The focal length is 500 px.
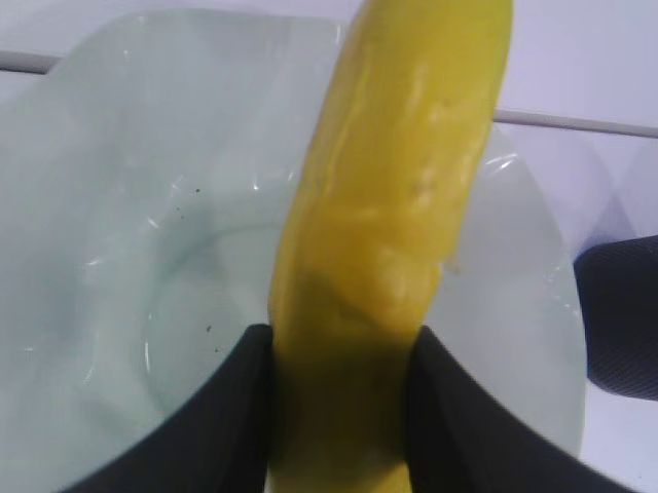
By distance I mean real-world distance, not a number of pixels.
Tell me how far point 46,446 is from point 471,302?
156 millimetres

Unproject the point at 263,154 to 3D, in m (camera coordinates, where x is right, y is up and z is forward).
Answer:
(-0.024, 0.028, 0.187)

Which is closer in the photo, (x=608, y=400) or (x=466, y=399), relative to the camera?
(x=466, y=399)

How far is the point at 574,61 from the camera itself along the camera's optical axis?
0.278m

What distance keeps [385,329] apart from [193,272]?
0.110 meters

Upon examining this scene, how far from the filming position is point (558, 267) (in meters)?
0.191

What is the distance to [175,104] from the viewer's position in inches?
6.51

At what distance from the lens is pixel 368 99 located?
9.3cm

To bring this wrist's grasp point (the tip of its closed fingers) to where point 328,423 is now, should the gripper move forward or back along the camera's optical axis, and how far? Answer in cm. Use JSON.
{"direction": "back", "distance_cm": 2.2}

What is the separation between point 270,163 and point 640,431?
0.225m

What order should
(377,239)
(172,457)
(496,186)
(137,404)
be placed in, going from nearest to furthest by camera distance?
(172,457) → (377,239) → (137,404) → (496,186)

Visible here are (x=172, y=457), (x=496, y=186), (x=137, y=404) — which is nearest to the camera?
(x=172, y=457)

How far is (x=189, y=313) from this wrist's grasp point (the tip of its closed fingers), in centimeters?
8.3

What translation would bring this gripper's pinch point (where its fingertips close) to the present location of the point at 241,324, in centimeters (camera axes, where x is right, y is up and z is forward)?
(-3.5, -0.4, 7.0)

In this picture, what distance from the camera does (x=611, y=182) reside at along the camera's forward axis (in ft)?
0.895

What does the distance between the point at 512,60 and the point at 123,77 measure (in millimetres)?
195

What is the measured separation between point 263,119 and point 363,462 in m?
0.121

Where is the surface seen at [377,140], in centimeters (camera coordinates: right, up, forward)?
(0.9, 1.6, 9.1)

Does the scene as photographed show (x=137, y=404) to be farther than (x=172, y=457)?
Yes

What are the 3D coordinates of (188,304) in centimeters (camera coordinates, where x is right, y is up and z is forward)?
(-5.1, -2.7, 18.5)

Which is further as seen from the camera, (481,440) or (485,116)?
(485,116)

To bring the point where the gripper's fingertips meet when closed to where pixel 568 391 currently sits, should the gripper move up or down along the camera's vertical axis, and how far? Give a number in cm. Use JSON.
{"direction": "down", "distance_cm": 2.9}

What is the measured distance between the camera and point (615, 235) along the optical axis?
268 millimetres

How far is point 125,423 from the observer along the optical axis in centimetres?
16.6

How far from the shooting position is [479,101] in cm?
9.3

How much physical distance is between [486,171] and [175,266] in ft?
0.398

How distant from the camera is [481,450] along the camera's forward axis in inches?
2.77
